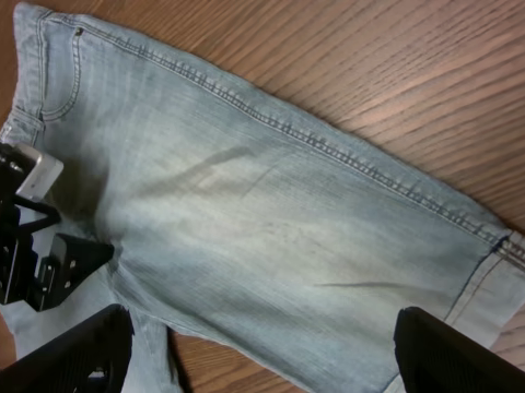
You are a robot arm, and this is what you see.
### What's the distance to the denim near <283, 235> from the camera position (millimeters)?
305mm

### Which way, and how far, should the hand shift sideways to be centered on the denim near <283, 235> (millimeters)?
Right: 17mm

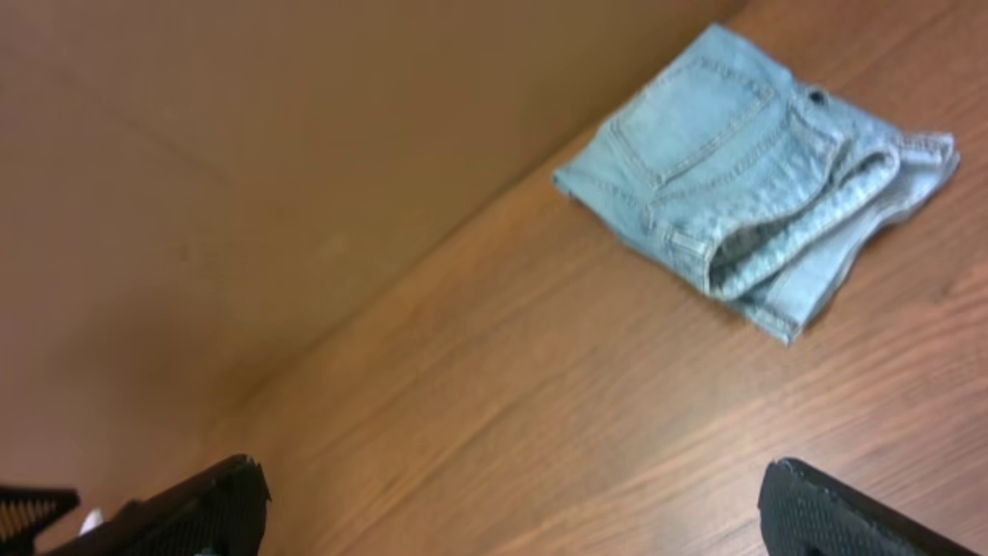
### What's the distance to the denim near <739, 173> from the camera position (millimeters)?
457mm

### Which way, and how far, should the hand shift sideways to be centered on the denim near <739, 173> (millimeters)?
Right: 195mm

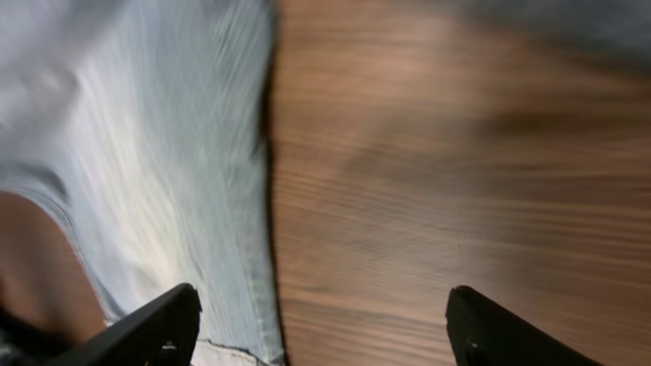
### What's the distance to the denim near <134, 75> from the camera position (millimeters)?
203mm

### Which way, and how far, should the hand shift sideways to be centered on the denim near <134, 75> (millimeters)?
Left: 117mm

